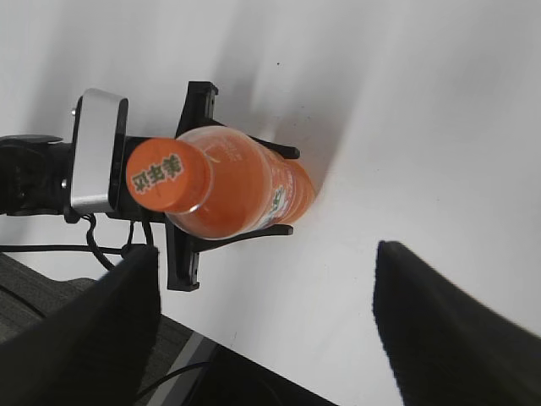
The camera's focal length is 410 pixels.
depth from camera for the bottle at (262, 190)
Answer in centimetres. No need to be exact.
Answer: 22 centimetres.
depth from camera for the cap at (167, 177)
Answer in centimetres. No need to be exact.
Answer: 17 centimetres.
depth from camera for the point at (83, 211)
Answer in centimetres. No need to be exact.
Answer: 25 centimetres.
depth from camera for the point at (219, 139)
Answer in centimetres. No need to be exact.
Answer: 21 centimetres.
